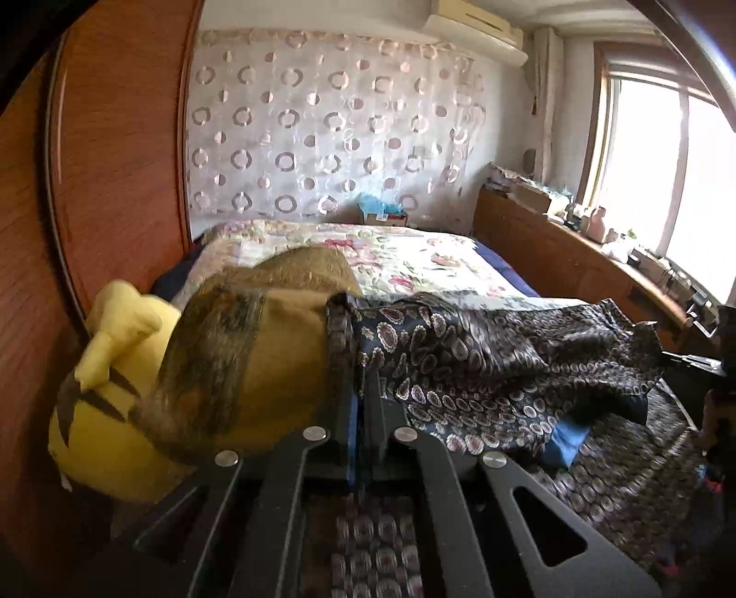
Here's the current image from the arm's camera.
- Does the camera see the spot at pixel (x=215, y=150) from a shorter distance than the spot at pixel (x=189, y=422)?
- No.
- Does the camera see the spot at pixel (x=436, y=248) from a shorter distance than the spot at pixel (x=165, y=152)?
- No.
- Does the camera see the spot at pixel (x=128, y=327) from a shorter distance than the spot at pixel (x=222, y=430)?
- No.
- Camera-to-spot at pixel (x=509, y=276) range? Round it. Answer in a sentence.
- The camera is separated from the spot at pixel (x=509, y=276) by 117 cm.
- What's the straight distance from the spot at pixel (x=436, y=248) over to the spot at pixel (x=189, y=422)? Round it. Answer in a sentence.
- Taking depth into account, the spot at pixel (x=436, y=248) and the spot at pixel (x=189, y=422) are 129 cm apart.
